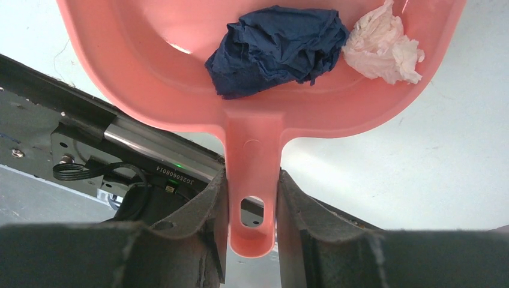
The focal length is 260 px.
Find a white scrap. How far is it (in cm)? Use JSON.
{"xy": [384, 51], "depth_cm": 10.8}
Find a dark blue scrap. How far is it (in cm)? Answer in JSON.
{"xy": [276, 48], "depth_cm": 10.6}
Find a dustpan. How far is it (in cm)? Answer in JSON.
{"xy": [150, 54], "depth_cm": 12.5}
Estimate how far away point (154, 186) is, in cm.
22.2
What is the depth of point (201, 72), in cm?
13.2
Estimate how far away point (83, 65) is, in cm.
9.8
